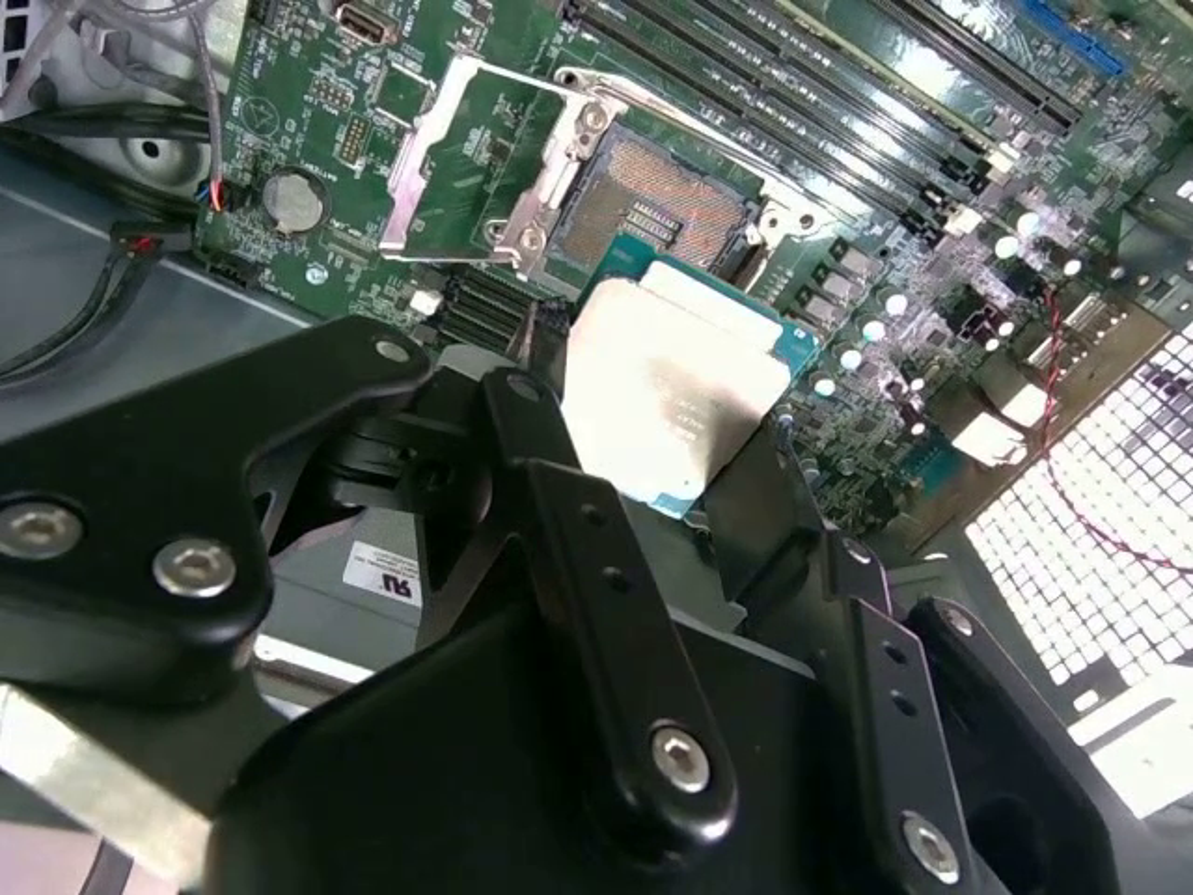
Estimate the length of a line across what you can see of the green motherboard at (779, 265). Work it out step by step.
Physical span ~ 32.6 cm
Edge pixels: (211, 265), (1121, 265)
Span in the image = 1121 - 211 = 910 px
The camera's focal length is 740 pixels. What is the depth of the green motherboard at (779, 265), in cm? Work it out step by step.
Depth = focal length * physical span / span in the image = 740 * 32.6 / 910 = 26.5 cm
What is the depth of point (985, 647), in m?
0.11
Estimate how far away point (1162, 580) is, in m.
0.21
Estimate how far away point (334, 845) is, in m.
0.05
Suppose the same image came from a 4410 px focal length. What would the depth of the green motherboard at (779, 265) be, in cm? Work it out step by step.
Depth = focal length * physical span / span in the image = 4410 * 32.6 / 910 = 158.0 cm
